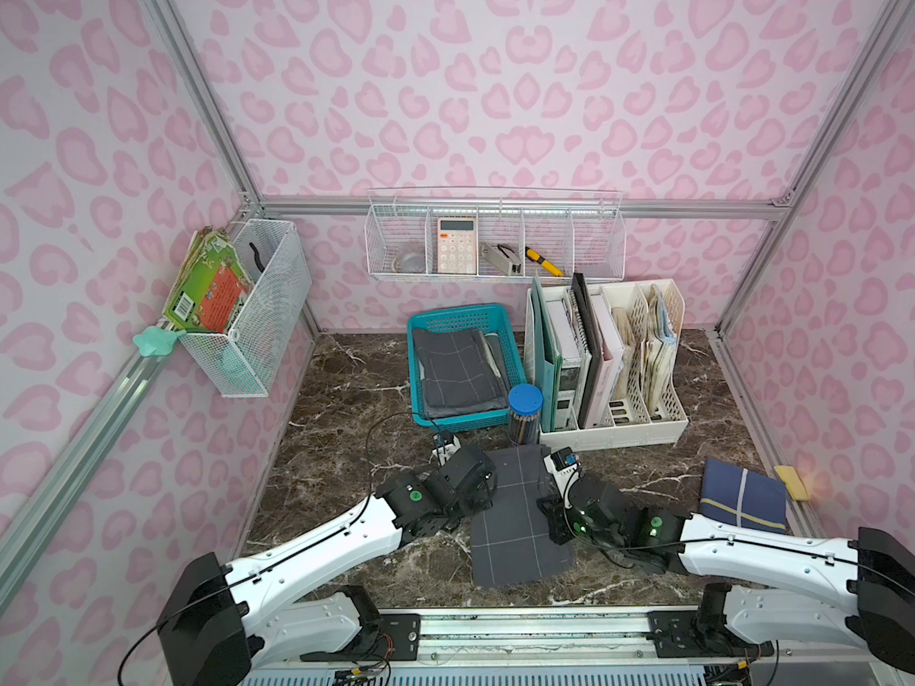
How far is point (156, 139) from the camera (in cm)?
70.9
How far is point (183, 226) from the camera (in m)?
0.770
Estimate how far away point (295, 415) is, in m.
1.056
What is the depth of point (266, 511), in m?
0.904
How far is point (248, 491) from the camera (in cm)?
97.1
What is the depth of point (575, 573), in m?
0.818
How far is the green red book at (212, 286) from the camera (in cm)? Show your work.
Opposite edges: (195, 331), (230, 240)
Physical span ~ 17.0 cm
Apparent span = sqrt((230 - 195)**2 + (331 - 240)**2) = 97 px
Focal length ~ 430 px
Distance from the camera = focal length * physical span / apparent span = 430 * 17.0 / 97 = 75.4 cm
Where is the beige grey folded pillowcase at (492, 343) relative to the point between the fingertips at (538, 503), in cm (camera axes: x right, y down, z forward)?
-8.9, -31.8, 35.6
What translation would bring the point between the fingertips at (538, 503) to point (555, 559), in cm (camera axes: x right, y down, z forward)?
3.4, 11.6, 2.3
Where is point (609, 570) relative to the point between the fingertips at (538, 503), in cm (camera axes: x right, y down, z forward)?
13.8, 13.6, 2.2
